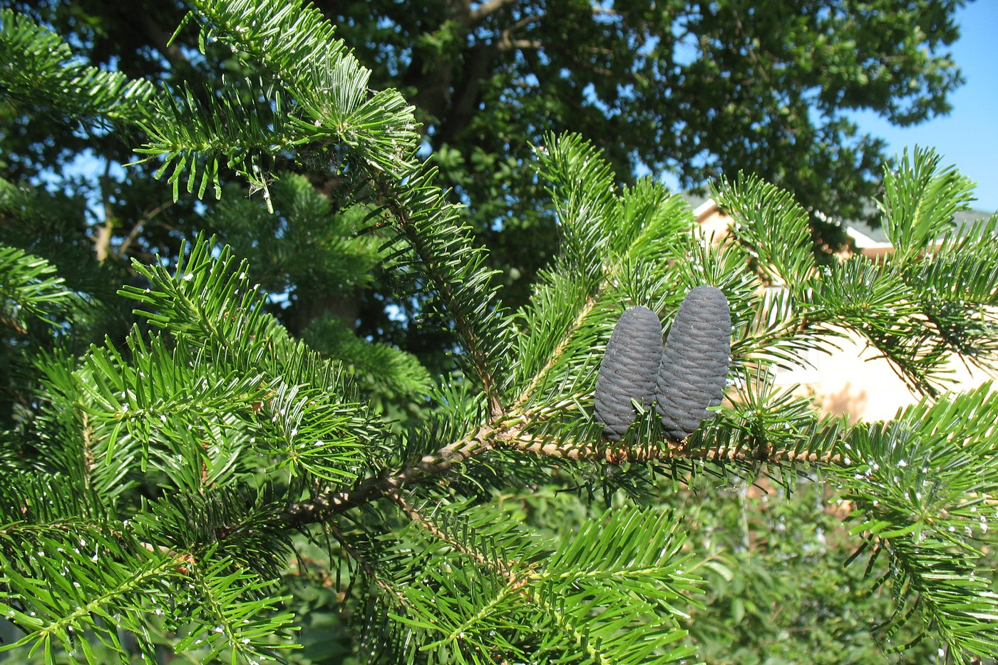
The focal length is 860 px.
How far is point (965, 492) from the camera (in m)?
0.432
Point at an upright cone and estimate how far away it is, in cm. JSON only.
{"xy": [693, 361], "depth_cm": 49.5}
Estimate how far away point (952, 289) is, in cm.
56.0
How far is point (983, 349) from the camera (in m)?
0.594
